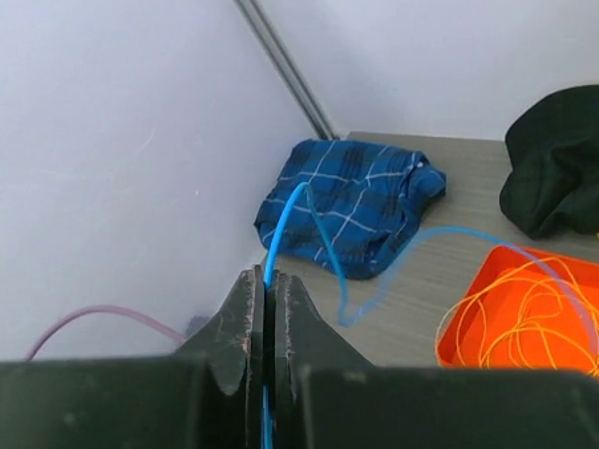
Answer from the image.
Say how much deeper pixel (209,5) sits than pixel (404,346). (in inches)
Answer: 6
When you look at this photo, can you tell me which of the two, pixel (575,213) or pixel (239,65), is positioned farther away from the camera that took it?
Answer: pixel (239,65)
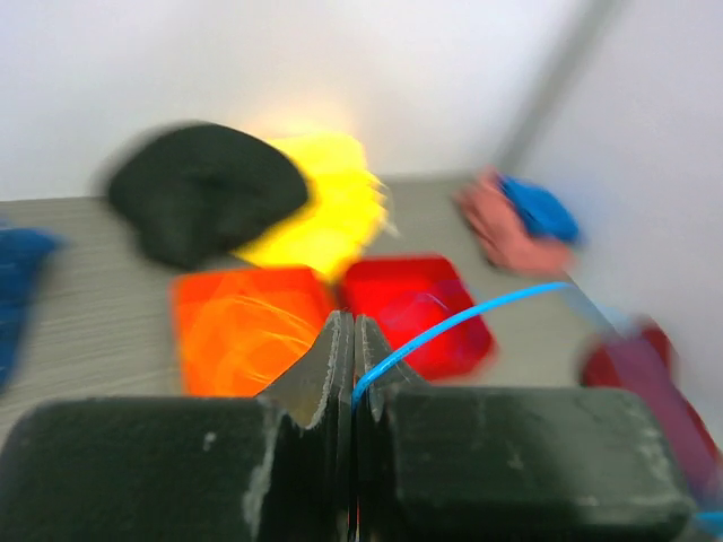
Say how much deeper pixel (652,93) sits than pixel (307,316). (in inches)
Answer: 4
